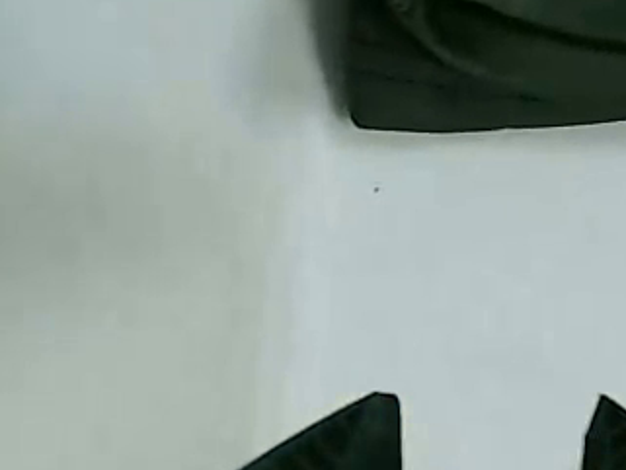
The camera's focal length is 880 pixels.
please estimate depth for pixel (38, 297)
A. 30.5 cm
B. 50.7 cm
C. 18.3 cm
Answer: C. 18.3 cm
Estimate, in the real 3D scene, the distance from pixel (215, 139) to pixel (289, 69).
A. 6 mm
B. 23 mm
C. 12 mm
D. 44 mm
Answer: B. 23 mm
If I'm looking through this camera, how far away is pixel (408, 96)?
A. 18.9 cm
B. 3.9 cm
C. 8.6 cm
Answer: A. 18.9 cm
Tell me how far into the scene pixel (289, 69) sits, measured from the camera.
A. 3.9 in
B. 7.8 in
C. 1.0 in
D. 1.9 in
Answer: B. 7.8 in
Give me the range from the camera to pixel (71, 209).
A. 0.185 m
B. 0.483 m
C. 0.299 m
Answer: A. 0.185 m
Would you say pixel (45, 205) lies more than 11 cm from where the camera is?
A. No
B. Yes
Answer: B. Yes
